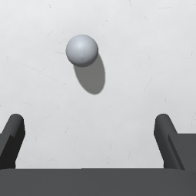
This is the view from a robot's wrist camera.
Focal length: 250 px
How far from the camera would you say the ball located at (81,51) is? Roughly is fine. Around 26 centimetres
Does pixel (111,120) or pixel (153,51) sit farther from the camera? Pixel (111,120)
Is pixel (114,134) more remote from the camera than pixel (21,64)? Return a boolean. True
